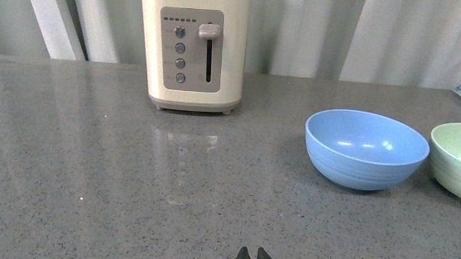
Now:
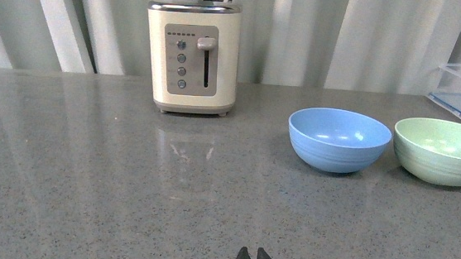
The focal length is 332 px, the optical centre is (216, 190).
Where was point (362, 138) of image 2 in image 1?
[391, 148]
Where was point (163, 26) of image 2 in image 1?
[159, 9]
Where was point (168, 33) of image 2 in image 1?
[164, 18]
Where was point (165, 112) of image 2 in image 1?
[161, 110]
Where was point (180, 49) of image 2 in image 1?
[179, 37]
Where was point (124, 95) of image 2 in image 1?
[117, 87]
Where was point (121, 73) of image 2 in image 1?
[114, 60]
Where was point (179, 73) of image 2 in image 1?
[177, 65]
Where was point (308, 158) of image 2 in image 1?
[328, 172]
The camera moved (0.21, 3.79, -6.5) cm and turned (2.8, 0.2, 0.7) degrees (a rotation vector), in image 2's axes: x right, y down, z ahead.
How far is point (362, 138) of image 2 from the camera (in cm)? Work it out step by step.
Match in image 1: (391, 148)
Lens distortion: small
With the camera's turn undone = (391, 148) rotated by (-2.8, -0.2, -0.7) degrees = (388, 162)
Parallax in x = 388 − 362 = 26 px
Pixels from centre = 388 − 216 = 172 px
Depth = (focal length × move right − pixels from centre × move ahead) / parallax = (332 × 0.21 − 172 × (-6.5)) / 26 = (69.72 − (-1118)) / 26 = 1187.72 / 26 = 45.7 cm
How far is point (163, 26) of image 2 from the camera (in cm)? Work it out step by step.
Match in image 1: (159, 9)
Lens distortion: small
With the camera's turn undone = (159, 9) rotated by (-2.8, -0.2, -0.7) degrees = (157, 30)
Parallax in x = 157 − 163 = -6 px, too small to triangulate
Estimated depth ≈ 50.1 cm
